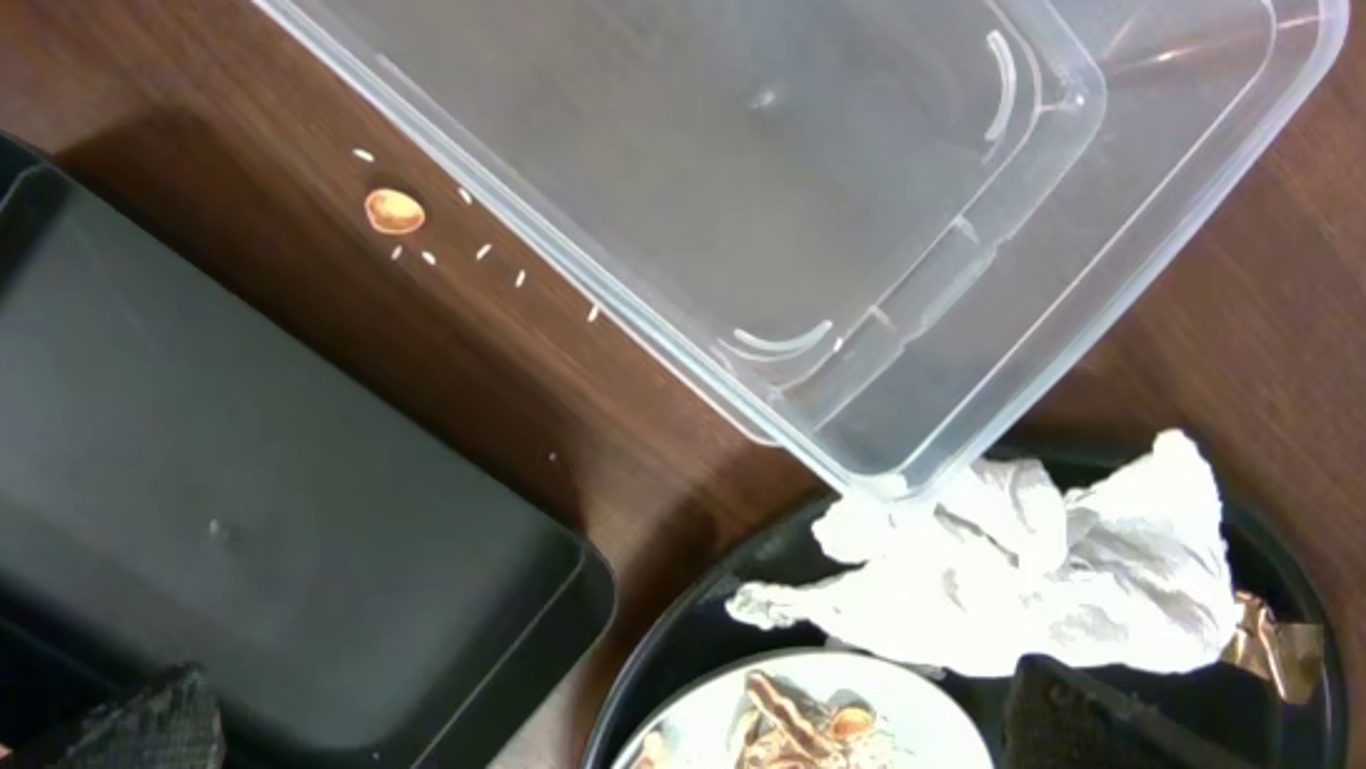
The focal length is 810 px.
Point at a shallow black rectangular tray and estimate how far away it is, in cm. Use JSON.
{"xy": [131, 500], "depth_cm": 31.2}
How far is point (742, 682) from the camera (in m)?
0.348
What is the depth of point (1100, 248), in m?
0.241
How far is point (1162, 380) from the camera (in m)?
0.346
